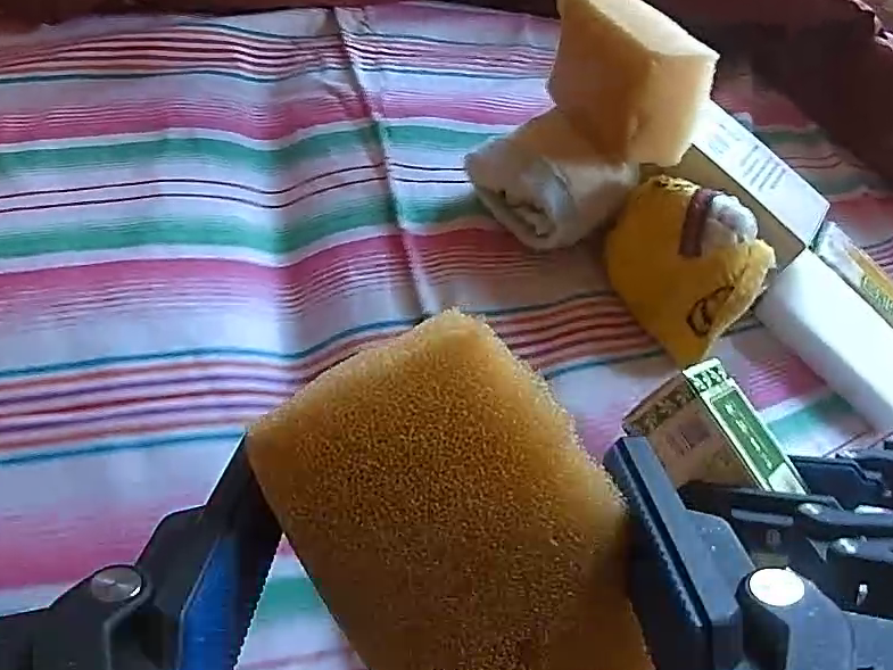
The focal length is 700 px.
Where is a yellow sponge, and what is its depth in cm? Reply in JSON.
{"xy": [430, 481], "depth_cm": 9.2}
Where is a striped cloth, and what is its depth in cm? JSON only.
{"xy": [94, 240], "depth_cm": 23.2}
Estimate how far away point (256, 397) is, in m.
0.219
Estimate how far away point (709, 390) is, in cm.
21.4
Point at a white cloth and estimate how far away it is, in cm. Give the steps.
Location: (544, 179)
Edges: (507, 135), (602, 225)
Span in the image = √((602 - 507)² + (225 - 135)²) = 131 px
Actual span ≈ 5.2 cm
Distance = focal length · actual span / span in the image = 700 · 5.2 / 131 = 27.8 cm
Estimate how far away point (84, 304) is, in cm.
21.5
